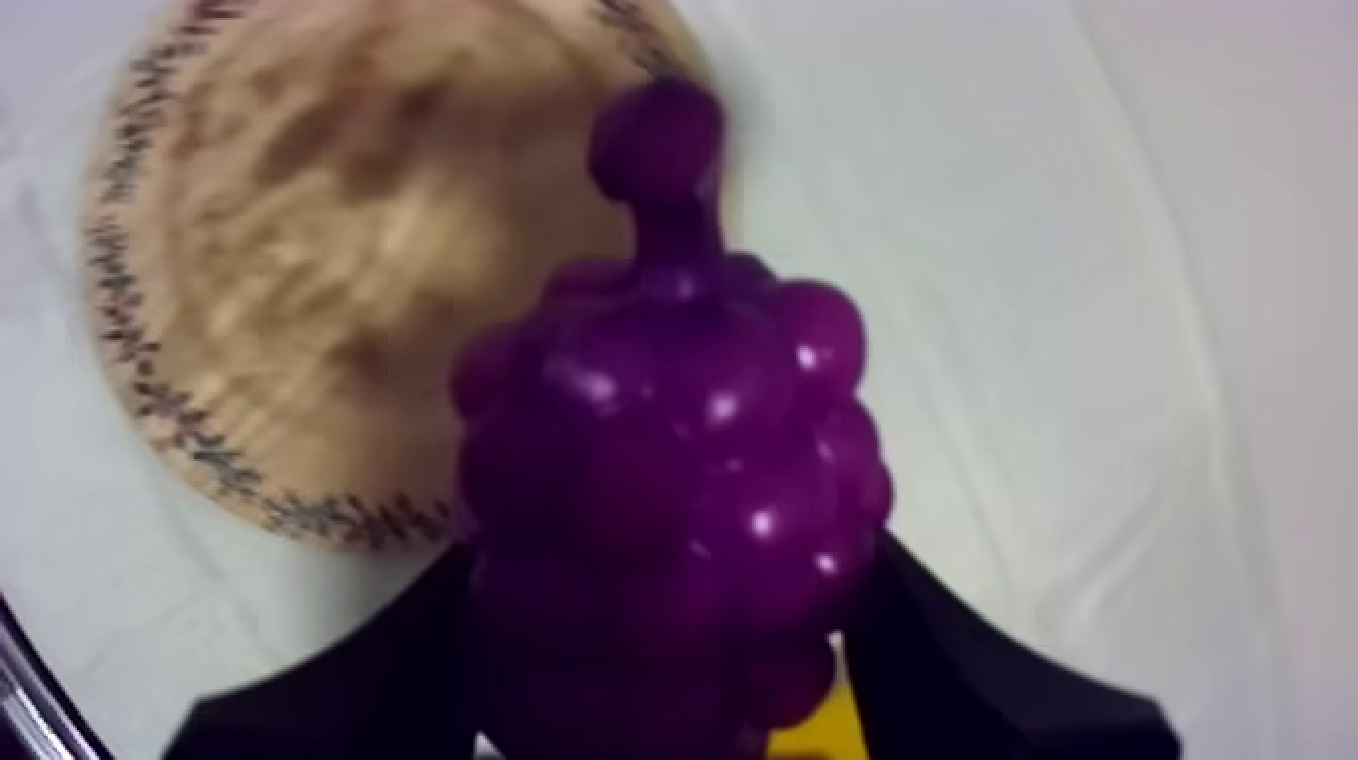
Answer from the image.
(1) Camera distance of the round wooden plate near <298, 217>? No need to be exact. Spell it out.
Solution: Twelve inches.
